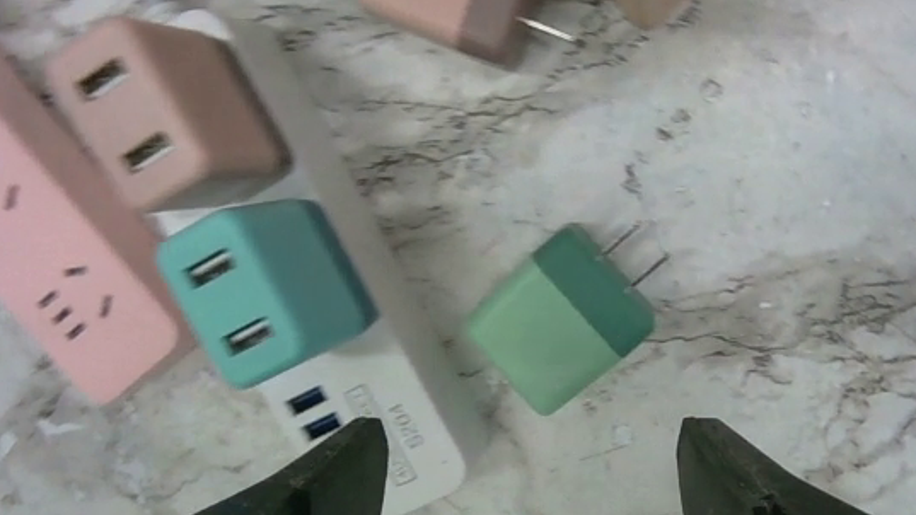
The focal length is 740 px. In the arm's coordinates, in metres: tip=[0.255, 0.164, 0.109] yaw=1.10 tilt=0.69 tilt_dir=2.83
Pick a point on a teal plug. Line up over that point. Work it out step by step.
Teal plug: pixel (263, 290)
Spot straight below the gripper: (573, 356)
Gap right in the picture ≈ -0.067 m
Gap up in the picture ≈ 0.025 m
Picture right, in the arm's axes = (cos(yaw), sin(yaw)) = (cos(1.10), sin(1.10)) = (0.454, 0.891)
Picture up, in the arm's axes = (-sin(yaw), cos(yaw)) = (-0.891, 0.454)
Move = gap right * picture right + gap up * picture up = -0.067 * (0.454, 0.891) + 0.025 * (-0.891, 0.454) = (-0.053, -0.048) m
Target = tip + move = (0.255, 0.164) + (-0.053, -0.048) = (0.202, 0.116) m
Distance to move = sqrt((-0.053)^2 + (-0.048)^2) = 0.072 m
Already lined up (within 0.02 m)? 0.072 >= 0.02, so no
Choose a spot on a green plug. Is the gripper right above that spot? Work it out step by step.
Green plug: pixel (562, 318)
Spot straight below the gripper: (573, 356)
Gap right in the picture ≈ -0.003 m
Gap up in the picture ≈ 0.011 m
Picture right, in the arm's axes = (cos(yaw), sin(yaw)) = (cos(1.10), sin(1.10)) = (0.454, 0.891)
Picture up, in the arm's axes = (-sin(yaw), cos(yaw)) = (-0.891, 0.454)
Move = gap right * picture right + gap up * picture up = -0.003 * (0.454, 0.891) + 0.011 * (-0.891, 0.454) = (-0.011, 0.002) m
Target = tip + move = (0.255, 0.164) + (-0.011, 0.002) = (0.244, 0.166) m
Distance to move = sqrt((-0.011)^2 + 0.002^2) = 0.011 m
Lined up (within 0.02 m)? 0.011 < 0.02, so yes
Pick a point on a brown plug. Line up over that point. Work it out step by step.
Brown plug: pixel (164, 113)
Spot straight below the gripper: (573, 356)
Gap right in the picture ≈ -0.086 m
Gap up in the picture ≈ 0.065 m
Picture right, in the arm's axes = (cos(yaw), sin(yaw)) = (cos(1.10), sin(1.10)) = (0.454, 0.891)
Picture up, in the arm's axes = (-sin(yaw), cos(yaw)) = (-0.891, 0.454)
Move = gap right * picture right + gap up * picture up = -0.086 * (0.454, 0.891) + 0.065 * (-0.891, 0.454) = (-0.097, -0.047) m
Target = tip + move = (0.255, 0.164) + (-0.097, -0.047) = (0.158, 0.117) m
Distance to move = sqrt((-0.097)^2 + (-0.047)^2) = 0.108 m
Already lined up (within 0.02 m)? 0.108 >= 0.02, so no
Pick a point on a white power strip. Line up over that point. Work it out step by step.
White power strip: pixel (411, 422)
Spot straight below the gripper: (573, 356)
Gap right in the picture ≈ -0.050 m
Gap up in the picture ≈ -0.021 m
Picture right, in the arm's axes = (cos(yaw), sin(yaw)) = (cos(1.10), sin(1.10)) = (0.454, 0.891)
Picture up, in the arm's axes = (-sin(yaw), cos(yaw)) = (-0.891, 0.454)
Move = gap right * picture right + gap up * picture up = -0.050 * (0.454, 0.891) + (-0.021) * (-0.891, 0.454) = (-0.004, -0.054) m
Target = tip + move = (0.255, 0.164) + (-0.004, -0.054) = (0.251, 0.110) m
Distance to move = sqrt((-0.004)^2 + (-0.054)^2) = 0.054 m
Already lined up (within 0.02 m)? 0.054 >= 0.02, so no
